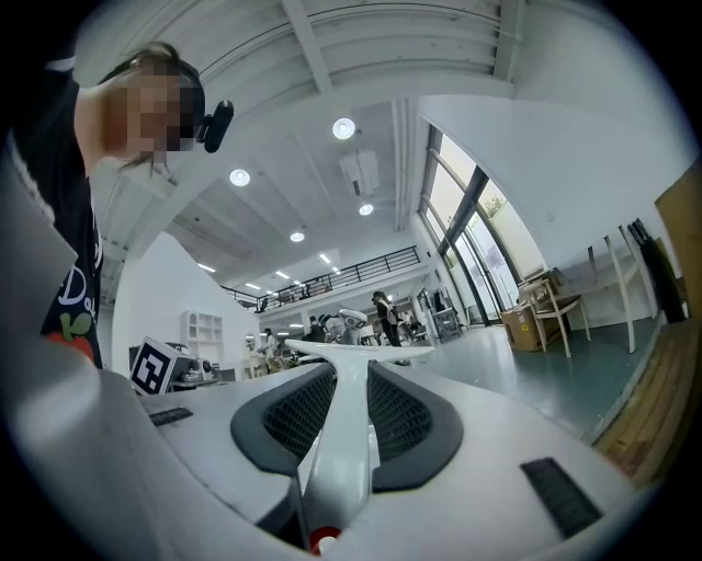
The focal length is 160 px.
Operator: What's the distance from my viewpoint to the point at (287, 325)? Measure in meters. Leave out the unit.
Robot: 6.69
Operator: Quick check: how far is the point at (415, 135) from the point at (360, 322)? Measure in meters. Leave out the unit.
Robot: 4.35
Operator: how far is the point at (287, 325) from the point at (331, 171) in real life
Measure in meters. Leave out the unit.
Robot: 6.12
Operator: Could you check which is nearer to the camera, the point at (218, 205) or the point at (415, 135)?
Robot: point at (415, 135)
